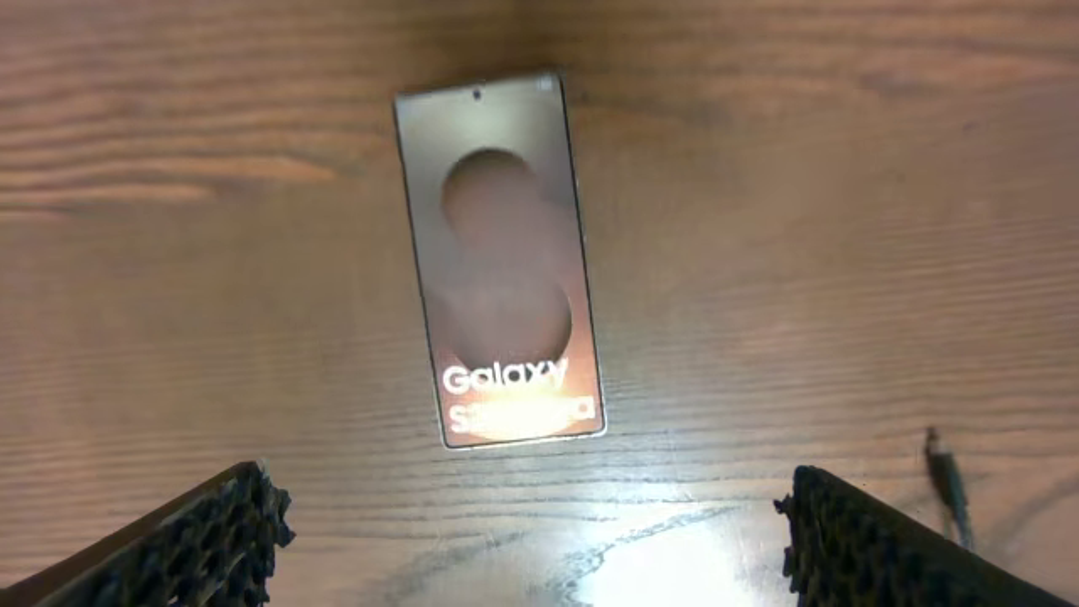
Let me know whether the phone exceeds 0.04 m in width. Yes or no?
yes

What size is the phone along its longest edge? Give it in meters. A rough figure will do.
around 0.16 m

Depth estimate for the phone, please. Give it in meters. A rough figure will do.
The depth is 0.24 m.

